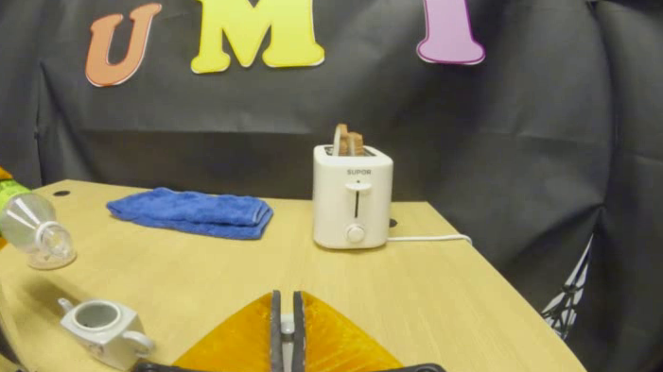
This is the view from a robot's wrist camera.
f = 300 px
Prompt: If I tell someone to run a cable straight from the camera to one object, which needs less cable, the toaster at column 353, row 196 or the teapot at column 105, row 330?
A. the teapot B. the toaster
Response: A

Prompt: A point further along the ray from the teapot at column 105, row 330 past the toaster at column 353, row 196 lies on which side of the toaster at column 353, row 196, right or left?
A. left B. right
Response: B

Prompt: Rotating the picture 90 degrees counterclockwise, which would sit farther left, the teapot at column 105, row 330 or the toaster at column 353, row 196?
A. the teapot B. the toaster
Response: B

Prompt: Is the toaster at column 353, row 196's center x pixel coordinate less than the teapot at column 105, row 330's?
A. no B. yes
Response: A

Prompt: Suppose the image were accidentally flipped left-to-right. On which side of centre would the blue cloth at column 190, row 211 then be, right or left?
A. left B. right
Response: B

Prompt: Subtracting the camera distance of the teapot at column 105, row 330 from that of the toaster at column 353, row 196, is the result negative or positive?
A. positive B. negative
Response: A

